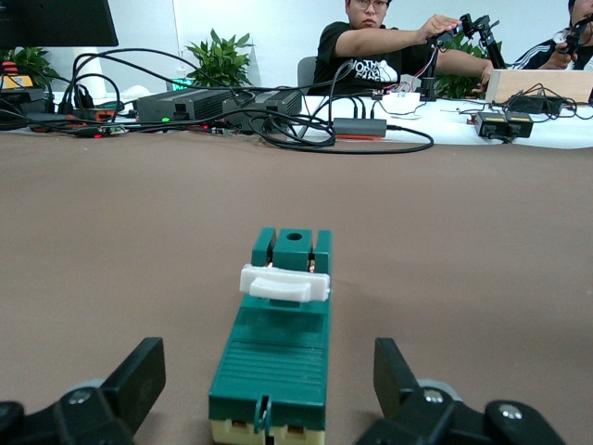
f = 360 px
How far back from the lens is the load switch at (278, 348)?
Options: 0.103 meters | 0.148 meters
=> 0.148 meters
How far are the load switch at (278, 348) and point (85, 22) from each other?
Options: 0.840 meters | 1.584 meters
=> 0.840 meters
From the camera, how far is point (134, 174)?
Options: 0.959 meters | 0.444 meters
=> 0.444 meters
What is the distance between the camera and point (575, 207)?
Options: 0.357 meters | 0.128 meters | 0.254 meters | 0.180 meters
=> 0.357 meters
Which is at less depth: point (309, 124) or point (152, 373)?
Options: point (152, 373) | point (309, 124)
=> point (152, 373)
